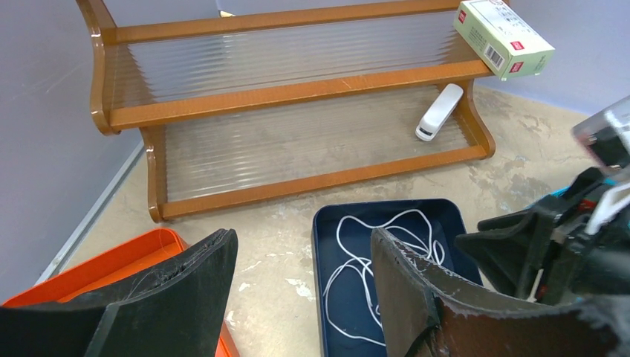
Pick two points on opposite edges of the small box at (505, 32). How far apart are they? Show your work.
Real size ≈ 6.4 cm
Opposite edges: (481, 59), (519, 17)
Size in pixels = √((519 − 481)² + (59 − 17)²) = 57 px
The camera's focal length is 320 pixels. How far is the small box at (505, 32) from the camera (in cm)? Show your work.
Depth = focal length × real size / size in pixels = 320 × 6.4 / 57 = 35.9 cm
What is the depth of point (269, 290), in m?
0.392
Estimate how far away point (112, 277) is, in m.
0.382
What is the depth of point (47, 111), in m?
0.365
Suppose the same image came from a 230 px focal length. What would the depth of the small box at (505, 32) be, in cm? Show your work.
Depth = focal length × real size / size in pixels = 230 × 6.4 / 57 = 25.8 cm
